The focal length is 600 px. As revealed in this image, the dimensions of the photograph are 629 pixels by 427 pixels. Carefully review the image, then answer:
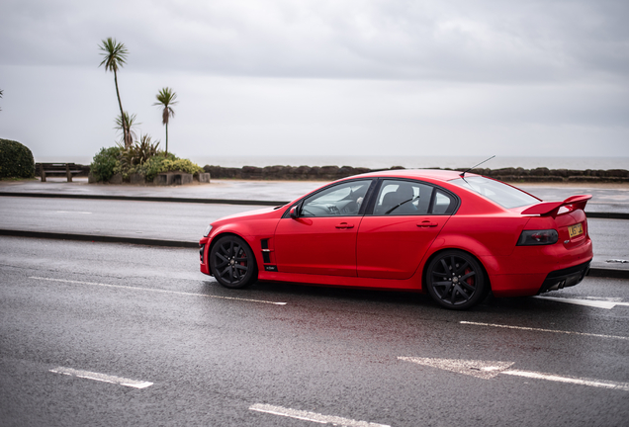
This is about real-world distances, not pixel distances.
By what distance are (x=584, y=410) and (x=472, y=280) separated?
2.44 metres

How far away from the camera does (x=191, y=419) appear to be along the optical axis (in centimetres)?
387

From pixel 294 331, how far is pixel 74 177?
34126 mm

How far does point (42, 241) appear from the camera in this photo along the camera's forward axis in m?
11.8

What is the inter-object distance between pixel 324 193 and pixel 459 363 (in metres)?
2.96

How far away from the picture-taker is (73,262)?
31.4 ft

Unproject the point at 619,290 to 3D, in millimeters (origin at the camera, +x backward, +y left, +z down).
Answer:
(-7461, -3776, 949)

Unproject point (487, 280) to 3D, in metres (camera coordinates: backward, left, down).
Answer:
(-6.22, -1.78, 0.69)

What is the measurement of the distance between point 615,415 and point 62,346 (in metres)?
4.41

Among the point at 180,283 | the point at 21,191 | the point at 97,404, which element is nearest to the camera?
the point at 97,404

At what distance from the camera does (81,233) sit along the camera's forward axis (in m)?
12.1

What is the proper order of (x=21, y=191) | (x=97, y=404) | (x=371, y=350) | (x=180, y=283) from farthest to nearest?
(x=21, y=191) → (x=180, y=283) → (x=371, y=350) → (x=97, y=404)

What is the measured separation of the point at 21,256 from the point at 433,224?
23.6 ft

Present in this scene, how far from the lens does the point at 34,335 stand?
5.67 metres

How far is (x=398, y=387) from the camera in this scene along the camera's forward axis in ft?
14.4

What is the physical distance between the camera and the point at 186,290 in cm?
768

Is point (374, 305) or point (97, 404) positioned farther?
point (374, 305)

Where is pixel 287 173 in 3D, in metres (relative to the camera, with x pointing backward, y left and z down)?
(-32.84, 1.48, -2.18)

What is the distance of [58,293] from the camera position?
24.4 ft

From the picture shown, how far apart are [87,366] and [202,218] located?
36.8 ft

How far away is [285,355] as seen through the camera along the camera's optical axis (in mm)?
5117

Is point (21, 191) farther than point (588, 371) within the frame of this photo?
Yes

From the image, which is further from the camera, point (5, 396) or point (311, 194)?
point (311, 194)
